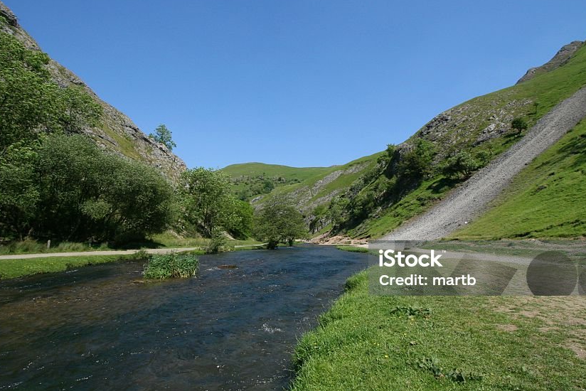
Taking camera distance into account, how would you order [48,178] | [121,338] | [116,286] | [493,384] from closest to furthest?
[493,384] → [121,338] → [116,286] → [48,178]

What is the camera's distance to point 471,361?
8198 millimetres

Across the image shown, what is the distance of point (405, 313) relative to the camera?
13116mm

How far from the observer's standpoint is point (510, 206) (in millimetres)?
46246

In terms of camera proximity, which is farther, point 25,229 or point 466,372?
point 25,229

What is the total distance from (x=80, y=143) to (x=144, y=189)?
1098 cm

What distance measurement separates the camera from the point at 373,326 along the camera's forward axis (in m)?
11.8

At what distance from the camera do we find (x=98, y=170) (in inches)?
1772

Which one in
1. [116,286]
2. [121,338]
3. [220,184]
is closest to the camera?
[121,338]

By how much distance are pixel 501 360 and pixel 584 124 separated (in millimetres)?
80073

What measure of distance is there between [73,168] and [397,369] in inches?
1887

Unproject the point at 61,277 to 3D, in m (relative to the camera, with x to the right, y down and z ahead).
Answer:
(-19.75, 6.99, 25.73)

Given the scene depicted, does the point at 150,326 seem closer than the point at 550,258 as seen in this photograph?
Yes

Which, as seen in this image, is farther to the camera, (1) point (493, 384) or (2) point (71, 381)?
(2) point (71, 381)

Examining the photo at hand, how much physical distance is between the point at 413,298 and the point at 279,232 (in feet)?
164

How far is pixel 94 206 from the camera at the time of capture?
43.4 meters

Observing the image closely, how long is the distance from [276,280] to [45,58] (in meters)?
64.2

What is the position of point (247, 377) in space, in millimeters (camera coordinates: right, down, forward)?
(-1502, 6023, 9951)

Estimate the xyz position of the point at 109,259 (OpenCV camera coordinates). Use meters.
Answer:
(-22.30, 7.70, 36.44)

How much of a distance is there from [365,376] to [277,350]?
4.94m

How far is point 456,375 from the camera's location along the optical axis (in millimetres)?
7415

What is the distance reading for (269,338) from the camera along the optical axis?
13354 millimetres

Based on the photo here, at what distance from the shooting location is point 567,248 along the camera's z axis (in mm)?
25282
